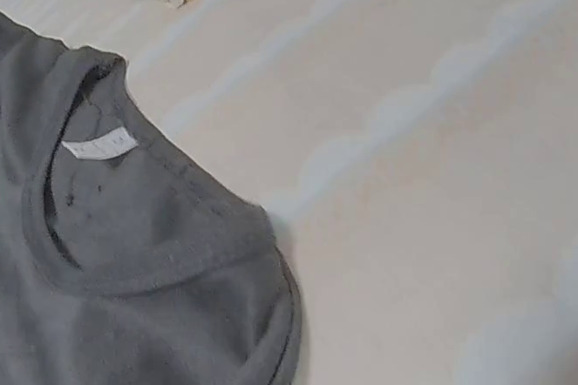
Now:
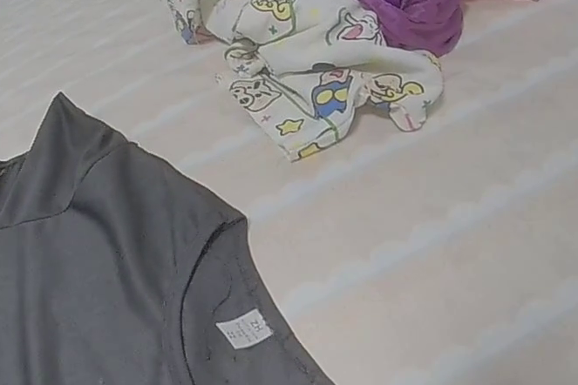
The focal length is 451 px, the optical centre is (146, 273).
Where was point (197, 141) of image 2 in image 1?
[90, 35]
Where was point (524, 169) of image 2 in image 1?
out of view
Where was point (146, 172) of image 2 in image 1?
[32, 74]
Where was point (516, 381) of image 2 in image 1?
[510, 98]
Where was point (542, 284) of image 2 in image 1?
out of view
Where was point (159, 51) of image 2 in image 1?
out of view
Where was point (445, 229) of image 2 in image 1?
out of view
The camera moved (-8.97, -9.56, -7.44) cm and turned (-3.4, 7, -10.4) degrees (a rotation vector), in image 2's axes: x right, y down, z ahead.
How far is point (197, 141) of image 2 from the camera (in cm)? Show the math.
In image 1: (90, 35)
Lens distortion: too large to triangulate
Depth by eye: about 37.7 cm
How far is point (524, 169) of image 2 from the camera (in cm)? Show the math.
In image 1: out of view, so can't triangulate
Depth by eye: about 24.5 cm
